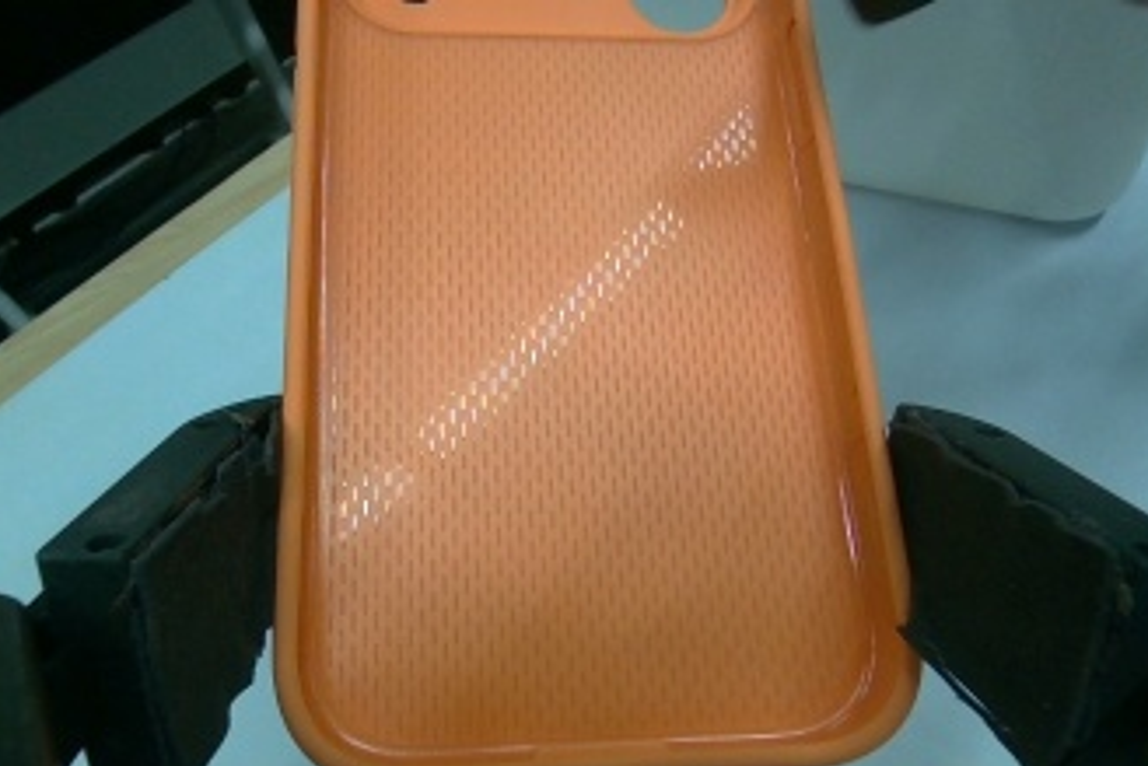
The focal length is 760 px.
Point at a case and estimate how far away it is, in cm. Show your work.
Pixel: (579, 400)
Edges: (288, 396), (873, 396)
Size in pixels = 873 − 288 = 585 px
Actual size ≈ 6.9 cm
Distance = focal length × actual size ÷ size in pixels = 760 × 6.9 ÷ 585 = 9.0 cm
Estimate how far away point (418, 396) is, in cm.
9.6
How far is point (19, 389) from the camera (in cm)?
38.8
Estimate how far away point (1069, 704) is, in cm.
6.1
